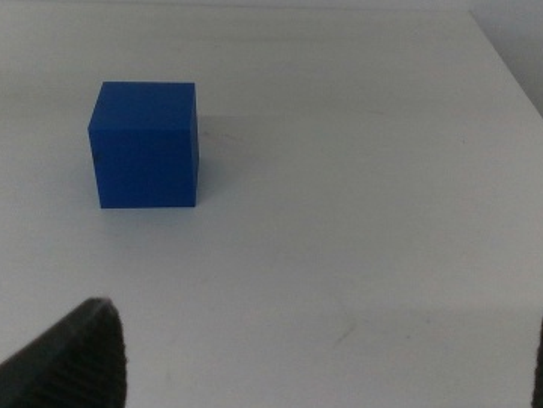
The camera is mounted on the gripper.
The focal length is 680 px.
To be level with the blue cube, the gripper must still advance 24 centimetres.
From the hand's current position, the blue cube is to the left.
